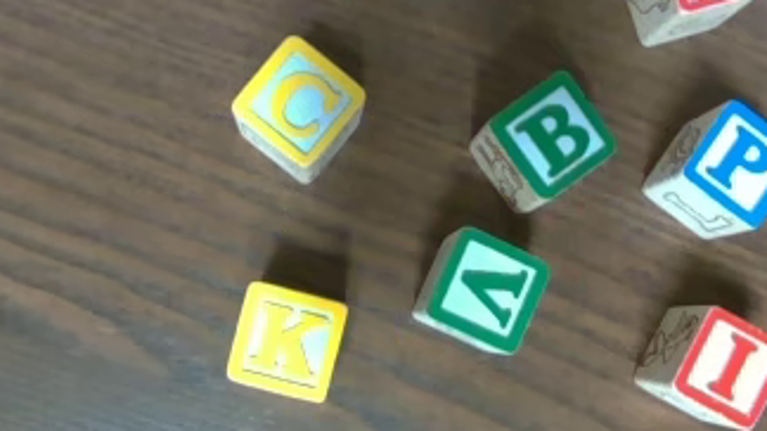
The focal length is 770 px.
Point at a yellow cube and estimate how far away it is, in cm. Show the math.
Location: (292, 325)
Endpoints: (236, 330), (337, 355)
Span in the image = √((337 − 236)² + (355 − 330)²) = 104 px
Physical span ≈ 3.0 cm
Distance = focal length × physical span / span in the image = 770 × 3.0 / 104 = 22.2 cm
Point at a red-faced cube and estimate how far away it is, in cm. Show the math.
Location: (713, 363)
Endpoints: (687, 413), (738, 319)
Span in the image = √((738 − 687)² + (413 − 319)²) = 107 px
Physical span ≈ 3.3 cm
Distance = focal length × physical span / span in the image = 770 × 3.3 / 107 = 23.7 cm
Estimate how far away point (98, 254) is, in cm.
25.2
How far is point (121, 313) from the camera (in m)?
0.252
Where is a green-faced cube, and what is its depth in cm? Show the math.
Location: (486, 280)
Endpoints: (431, 268), (533, 313)
Span in the image = √((533 − 431)² + (313 − 268)²) = 111 px
Physical span ≈ 3.3 cm
Distance = focal length × physical span / span in the image = 770 × 3.3 / 111 = 22.9 cm
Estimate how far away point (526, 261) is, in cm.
23.1
